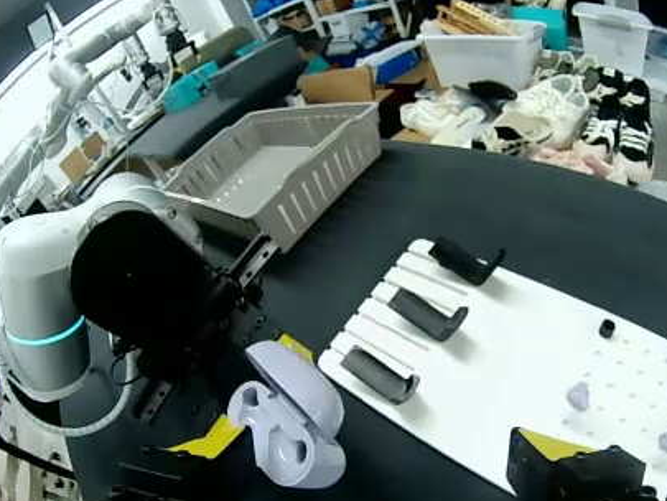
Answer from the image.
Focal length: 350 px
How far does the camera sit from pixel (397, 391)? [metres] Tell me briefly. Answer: Maybe 0.222 meters.
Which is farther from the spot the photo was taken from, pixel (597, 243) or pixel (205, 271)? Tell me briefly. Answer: That's pixel (597, 243).
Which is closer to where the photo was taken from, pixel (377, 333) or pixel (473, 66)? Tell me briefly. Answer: I'd say pixel (377, 333).
